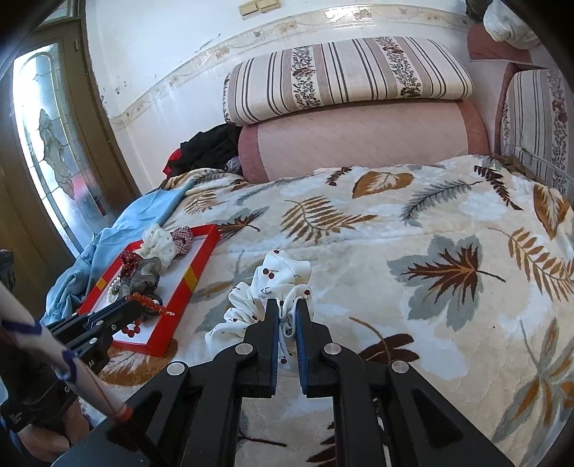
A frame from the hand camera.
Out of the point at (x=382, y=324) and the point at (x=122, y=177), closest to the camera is the point at (x=382, y=324).
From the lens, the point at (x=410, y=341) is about 16.2 centimeters away.
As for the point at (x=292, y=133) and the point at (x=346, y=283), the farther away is the point at (x=292, y=133).
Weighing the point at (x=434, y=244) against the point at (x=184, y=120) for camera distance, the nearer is the point at (x=434, y=244).
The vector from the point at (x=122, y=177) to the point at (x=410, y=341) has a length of 147.2 centimeters.
